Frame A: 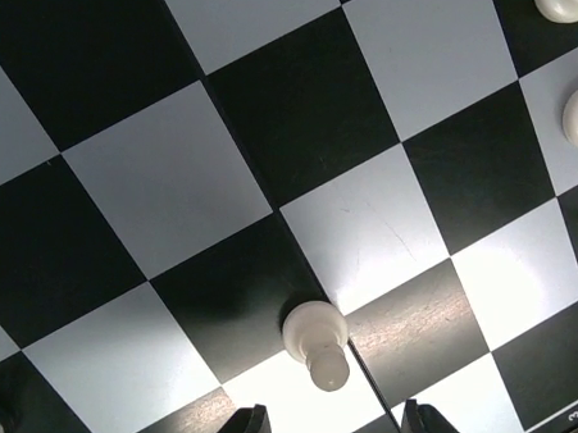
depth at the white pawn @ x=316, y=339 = 113 mm
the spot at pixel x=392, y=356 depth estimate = 127 mm
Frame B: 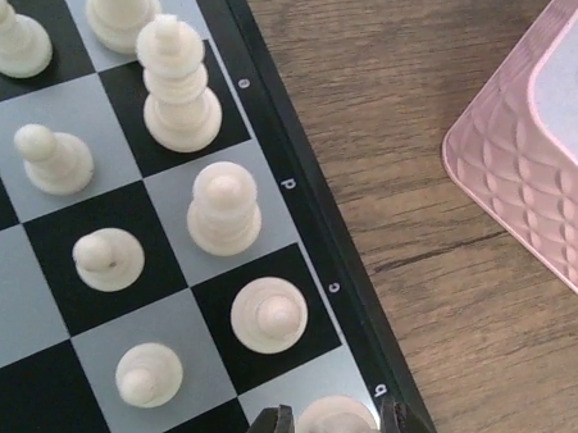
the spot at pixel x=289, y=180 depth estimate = 144 mm
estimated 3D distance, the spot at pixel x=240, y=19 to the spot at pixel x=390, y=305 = 98 mm
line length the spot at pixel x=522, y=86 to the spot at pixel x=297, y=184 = 65 mm
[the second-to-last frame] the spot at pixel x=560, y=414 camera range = 139 mm
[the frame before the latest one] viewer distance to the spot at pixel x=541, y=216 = 123 mm
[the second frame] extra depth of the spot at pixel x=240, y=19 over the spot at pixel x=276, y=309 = 24 mm
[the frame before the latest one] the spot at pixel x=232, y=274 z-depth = 116 mm
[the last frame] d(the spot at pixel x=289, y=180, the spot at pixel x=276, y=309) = 37 mm
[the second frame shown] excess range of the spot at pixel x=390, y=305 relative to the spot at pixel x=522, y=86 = 34 mm
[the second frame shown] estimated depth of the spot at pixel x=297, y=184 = 145 mm
